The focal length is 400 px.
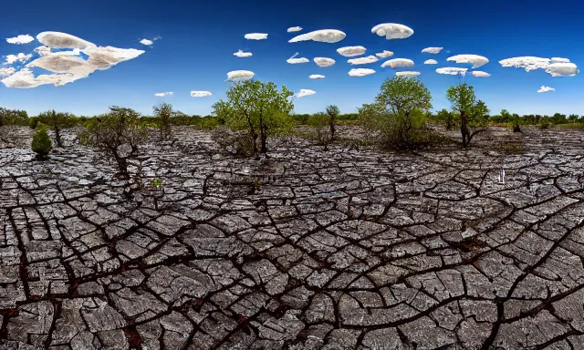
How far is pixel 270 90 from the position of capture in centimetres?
1555

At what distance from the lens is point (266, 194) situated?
9.64 metres

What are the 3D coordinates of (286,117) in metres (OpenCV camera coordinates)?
(-0.24, -2.37, 16.34)

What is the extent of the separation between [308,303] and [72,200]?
21.6ft

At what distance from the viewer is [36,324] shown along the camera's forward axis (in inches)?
191

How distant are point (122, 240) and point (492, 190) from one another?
26.4ft

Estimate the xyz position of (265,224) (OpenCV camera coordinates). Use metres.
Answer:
(-0.50, 0.96, 7.73)

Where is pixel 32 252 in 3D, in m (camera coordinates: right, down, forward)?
(-4.23, 1.26, 6.52)

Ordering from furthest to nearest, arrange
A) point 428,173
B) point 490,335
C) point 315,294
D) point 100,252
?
point 428,173 → point 100,252 → point 315,294 → point 490,335

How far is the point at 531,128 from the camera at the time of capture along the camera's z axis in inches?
1074

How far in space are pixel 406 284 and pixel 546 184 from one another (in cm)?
628

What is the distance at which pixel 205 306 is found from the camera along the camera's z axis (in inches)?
207

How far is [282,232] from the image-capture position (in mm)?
7332

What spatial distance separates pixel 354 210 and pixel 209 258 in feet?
10.9

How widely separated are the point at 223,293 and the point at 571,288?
4.78 meters

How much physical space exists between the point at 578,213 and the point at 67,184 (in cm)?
1176

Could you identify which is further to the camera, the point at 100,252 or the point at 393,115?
the point at 393,115

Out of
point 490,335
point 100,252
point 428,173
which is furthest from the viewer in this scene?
point 428,173

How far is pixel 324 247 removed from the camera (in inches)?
266

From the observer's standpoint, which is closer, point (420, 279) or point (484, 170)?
point (420, 279)

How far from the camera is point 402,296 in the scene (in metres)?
5.38

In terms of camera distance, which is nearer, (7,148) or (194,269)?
(194,269)

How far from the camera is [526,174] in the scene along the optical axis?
1091 centimetres
